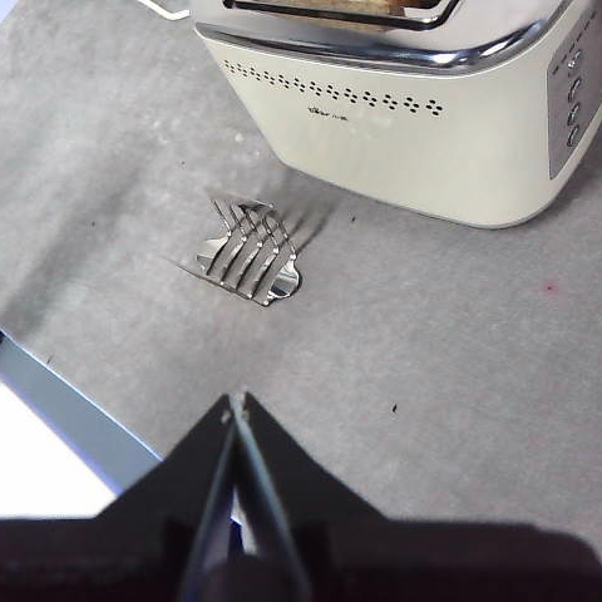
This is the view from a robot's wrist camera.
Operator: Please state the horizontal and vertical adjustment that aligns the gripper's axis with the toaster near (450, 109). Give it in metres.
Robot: right 0.114, up 0.057
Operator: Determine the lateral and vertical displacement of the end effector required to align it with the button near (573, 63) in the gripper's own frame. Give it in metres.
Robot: right 0.178, up 0.080
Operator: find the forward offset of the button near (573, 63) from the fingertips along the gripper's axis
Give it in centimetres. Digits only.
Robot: 22.1
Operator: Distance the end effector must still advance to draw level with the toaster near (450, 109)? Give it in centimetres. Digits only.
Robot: 21.6
